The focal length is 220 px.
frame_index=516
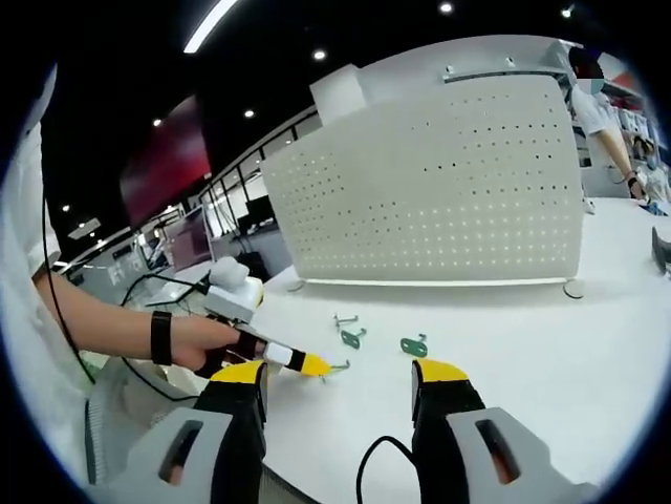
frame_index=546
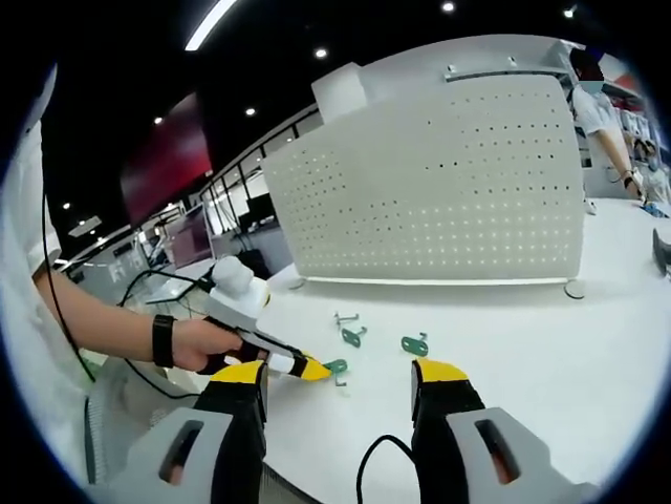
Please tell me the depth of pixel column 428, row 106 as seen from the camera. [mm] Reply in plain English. Roughly 281 millimeters.
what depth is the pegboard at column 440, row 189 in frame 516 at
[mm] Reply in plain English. I'd say 340 millimeters.
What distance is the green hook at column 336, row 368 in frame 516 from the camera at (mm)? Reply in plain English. 300 millimeters or so.
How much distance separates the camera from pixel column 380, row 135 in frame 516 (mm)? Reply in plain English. 352 millimeters or so.
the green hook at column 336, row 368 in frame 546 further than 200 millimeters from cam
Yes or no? Yes.
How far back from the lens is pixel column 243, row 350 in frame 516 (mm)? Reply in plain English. Pixel column 243, row 350 in frame 516 sits about 229 millimeters away.
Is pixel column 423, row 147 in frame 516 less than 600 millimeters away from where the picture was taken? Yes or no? Yes.
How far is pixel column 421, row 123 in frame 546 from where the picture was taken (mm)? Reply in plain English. About 302 millimeters from the camera.
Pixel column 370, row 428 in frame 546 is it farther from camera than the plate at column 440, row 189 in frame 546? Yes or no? No.
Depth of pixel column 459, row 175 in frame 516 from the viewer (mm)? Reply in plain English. Its depth is about 310 millimeters.
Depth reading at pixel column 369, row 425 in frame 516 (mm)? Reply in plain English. Its depth is about 196 millimeters.
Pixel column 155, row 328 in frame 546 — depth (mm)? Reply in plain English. I'd say 171 millimeters.
